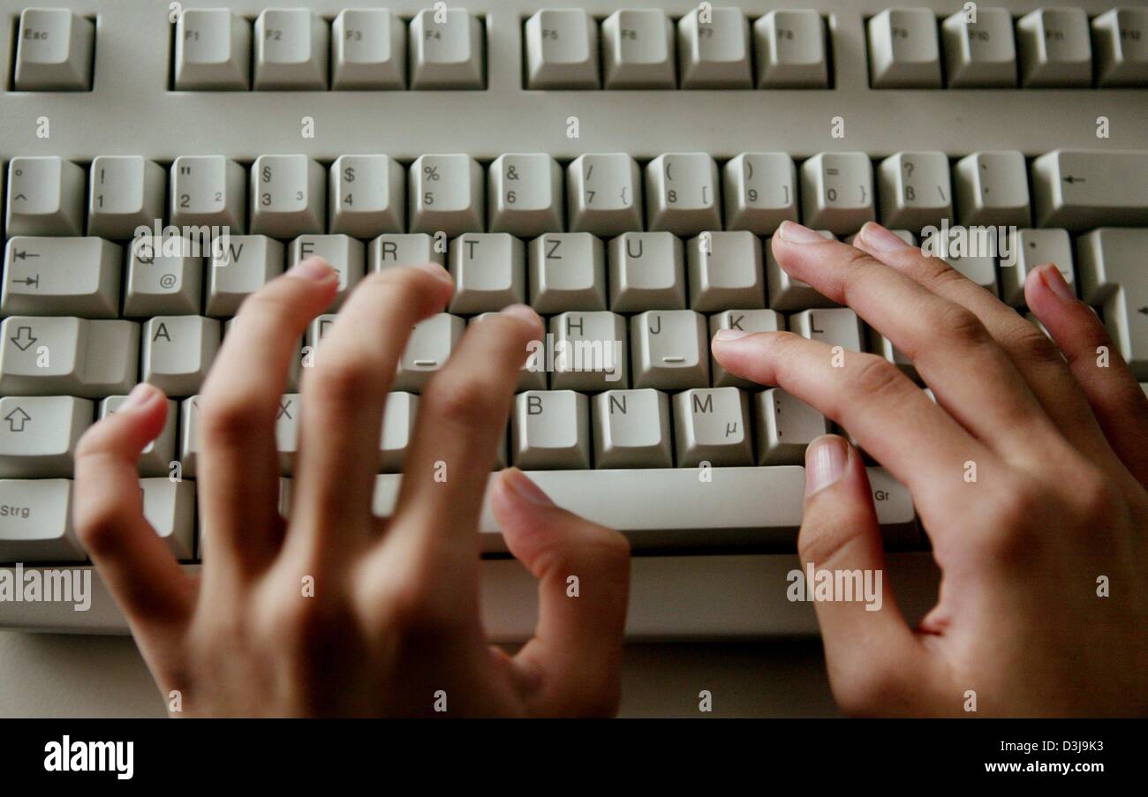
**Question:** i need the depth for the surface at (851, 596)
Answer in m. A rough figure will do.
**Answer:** About 0.24 meters from the camera.

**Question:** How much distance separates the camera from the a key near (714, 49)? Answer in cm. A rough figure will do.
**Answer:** Somewhere near 28 centimeters.

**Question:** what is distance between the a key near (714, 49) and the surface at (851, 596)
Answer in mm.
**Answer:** Roughly 130 millimeters in a straight line.

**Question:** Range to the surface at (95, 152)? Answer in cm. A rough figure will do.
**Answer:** That's 27 centimeters.

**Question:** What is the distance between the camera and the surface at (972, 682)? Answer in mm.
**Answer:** Close to 234 millimeters.

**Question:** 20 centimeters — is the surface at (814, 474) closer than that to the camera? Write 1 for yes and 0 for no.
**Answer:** 0

